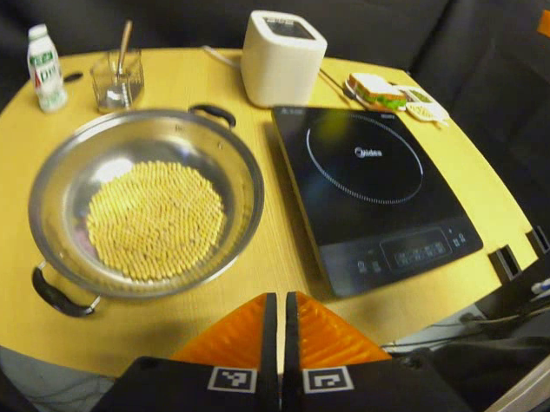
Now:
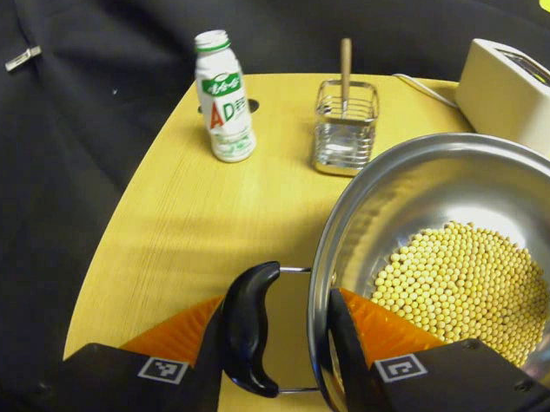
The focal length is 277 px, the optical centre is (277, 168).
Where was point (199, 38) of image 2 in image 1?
[31, 30]
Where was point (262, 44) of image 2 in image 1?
[104, 30]
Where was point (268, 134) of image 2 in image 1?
[80, 93]
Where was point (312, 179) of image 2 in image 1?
[92, 120]
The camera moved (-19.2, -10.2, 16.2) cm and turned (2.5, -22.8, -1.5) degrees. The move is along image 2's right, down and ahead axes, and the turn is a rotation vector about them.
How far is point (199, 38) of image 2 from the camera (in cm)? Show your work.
In image 1: (31, 30)
Lens distortion: too large to triangulate
Estimated depth ≈ 28.6 cm
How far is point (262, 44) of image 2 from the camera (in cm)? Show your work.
In image 1: (104, 30)
Lens distortion: too large to triangulate
Estimated depth ≈ 59.4 cm
